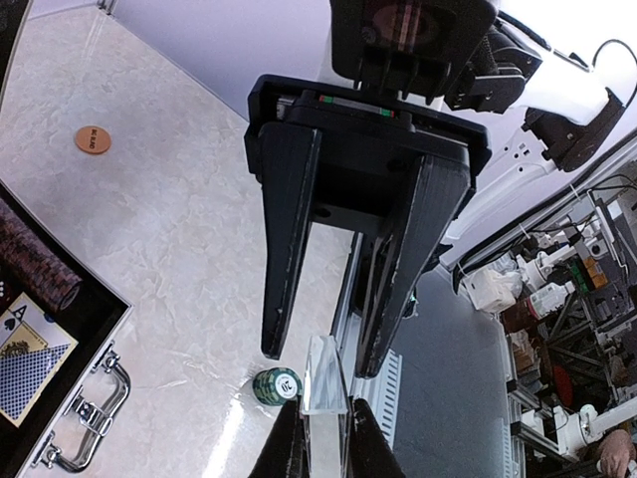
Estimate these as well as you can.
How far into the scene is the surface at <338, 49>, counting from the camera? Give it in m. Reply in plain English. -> The depth of the surface at <338, 49> is 0.087 metres.
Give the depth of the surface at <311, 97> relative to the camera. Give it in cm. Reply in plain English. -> In camera coordinates, the surface at <311, 97> has a depth of 12.3 centimetres.
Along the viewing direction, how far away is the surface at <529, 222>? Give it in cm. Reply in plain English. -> The estimated depth of the surface at <529, 222> from the camera is 67.4 centimetres.
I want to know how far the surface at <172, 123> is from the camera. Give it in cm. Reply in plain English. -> The estimated depth of the surface at <172, 123> from the camera is 47.7 centimetres.
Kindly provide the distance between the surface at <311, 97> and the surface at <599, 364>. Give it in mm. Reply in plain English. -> The surface at <311, 97> and the surface at <599, 364> are 3633 millimetres apart.
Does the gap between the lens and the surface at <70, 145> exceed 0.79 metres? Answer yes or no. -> no
